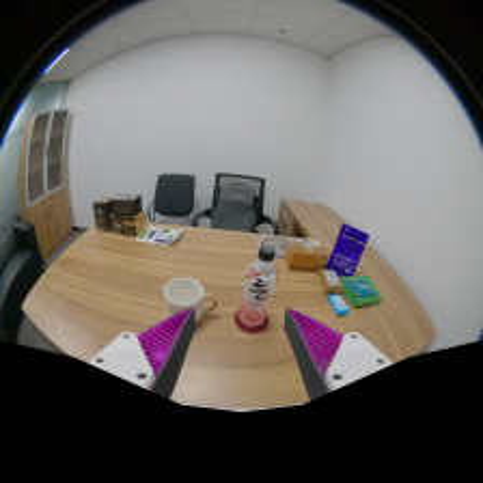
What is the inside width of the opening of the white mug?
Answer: about 0.08m
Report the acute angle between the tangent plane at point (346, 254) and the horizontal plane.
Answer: about 82 degrees
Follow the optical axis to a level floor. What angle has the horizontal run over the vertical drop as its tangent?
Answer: about 62 degrees
